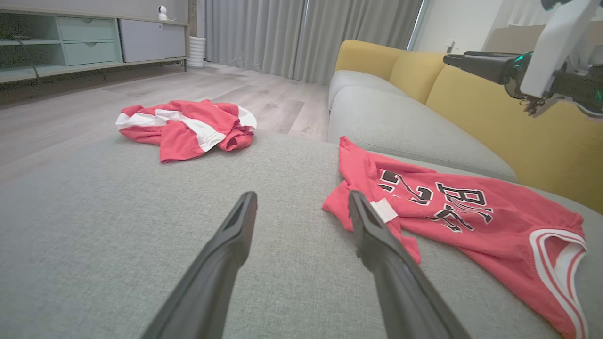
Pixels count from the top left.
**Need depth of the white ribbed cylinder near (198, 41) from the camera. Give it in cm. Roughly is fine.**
Around 279 cm

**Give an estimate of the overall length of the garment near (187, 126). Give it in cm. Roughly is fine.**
Around 21 cm

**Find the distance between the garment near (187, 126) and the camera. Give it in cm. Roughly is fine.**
Around 36 cm

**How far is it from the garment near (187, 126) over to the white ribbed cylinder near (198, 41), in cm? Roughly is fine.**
Around 312 cm

